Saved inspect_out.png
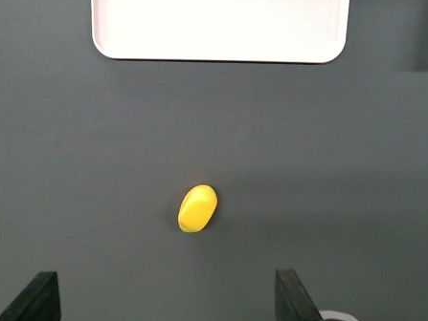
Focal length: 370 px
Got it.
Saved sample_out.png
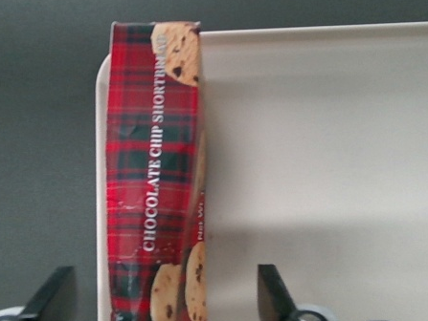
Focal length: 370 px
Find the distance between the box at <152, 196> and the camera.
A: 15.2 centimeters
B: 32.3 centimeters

A: 15.2 centimeters

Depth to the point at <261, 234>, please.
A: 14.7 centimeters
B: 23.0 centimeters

B: 23.0 centimeters

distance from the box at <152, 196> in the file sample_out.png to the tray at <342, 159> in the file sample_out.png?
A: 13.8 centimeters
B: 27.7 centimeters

A: 13.8 centimeters

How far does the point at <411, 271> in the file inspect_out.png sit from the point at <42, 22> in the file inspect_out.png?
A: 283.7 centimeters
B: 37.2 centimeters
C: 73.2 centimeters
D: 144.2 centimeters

C: 73.2 centimeters

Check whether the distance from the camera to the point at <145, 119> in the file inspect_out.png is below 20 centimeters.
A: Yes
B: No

B: No

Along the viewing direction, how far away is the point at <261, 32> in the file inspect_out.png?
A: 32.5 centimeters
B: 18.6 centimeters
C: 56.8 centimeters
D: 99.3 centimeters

C: 56.8 centimeters

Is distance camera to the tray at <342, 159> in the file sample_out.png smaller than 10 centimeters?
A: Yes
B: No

B: No

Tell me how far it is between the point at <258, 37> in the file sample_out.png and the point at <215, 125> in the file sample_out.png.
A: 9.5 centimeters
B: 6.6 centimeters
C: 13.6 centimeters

B: 6.6 centimeters

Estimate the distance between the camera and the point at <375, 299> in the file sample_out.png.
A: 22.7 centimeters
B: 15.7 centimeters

A: 22.7 centimeters

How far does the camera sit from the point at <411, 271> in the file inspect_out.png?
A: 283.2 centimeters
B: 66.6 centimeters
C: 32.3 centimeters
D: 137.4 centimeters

B: 66.6 centimeters

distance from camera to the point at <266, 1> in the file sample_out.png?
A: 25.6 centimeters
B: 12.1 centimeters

A: 25.6 centimeters

